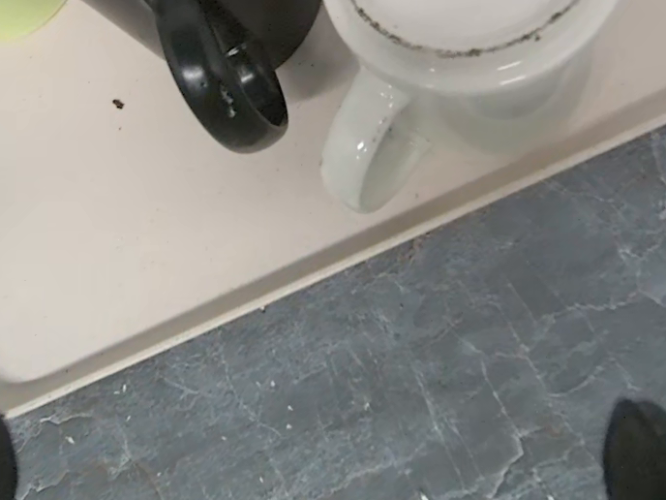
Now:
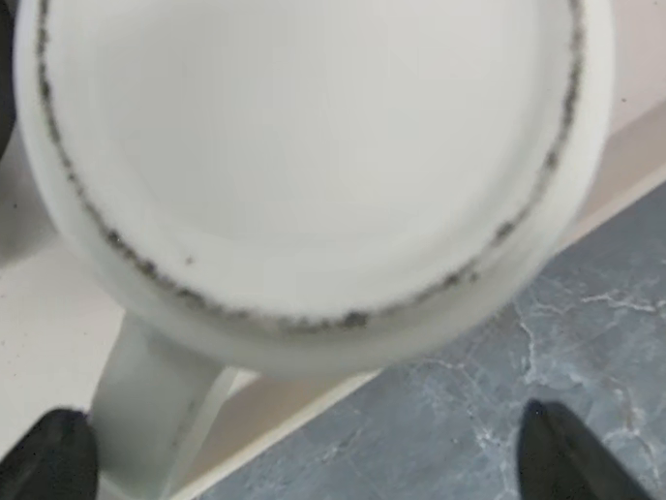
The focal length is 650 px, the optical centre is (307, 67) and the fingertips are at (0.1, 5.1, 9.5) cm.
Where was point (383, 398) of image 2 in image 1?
[549, 215]
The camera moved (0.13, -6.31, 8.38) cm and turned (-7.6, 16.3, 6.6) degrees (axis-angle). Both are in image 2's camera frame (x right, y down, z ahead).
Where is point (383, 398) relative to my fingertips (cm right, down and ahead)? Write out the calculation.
Match in image 1: (549, 215)
Lens distortion: small
Without the rotation = (549, 215) rotated by (7.6, -16.3, -6.6) degrees = (361, 104)
Shift in y = 104 - 398 = -294 px
Pixels from centre = 104 - 67 = 37 px
Depth = (focal length * move down - pixels from centre * move ahead) / shift = (650 * (-6.31) - 37 * 8.38) / (-294) = (-4101.5 - 310.06) / (-294) = -4411.56 / (-294) = 15.0 cm
Right of the camera ~ 1.8 cm
Down from the camera ~ 7.1 cm
Offset = (right, down, depth) - fingertips = (1.8, 7.1, 15.0) - (0.1, 5.1, 9.5) = (1.7, 2.0, 5.5) cm
Between the fingers? no
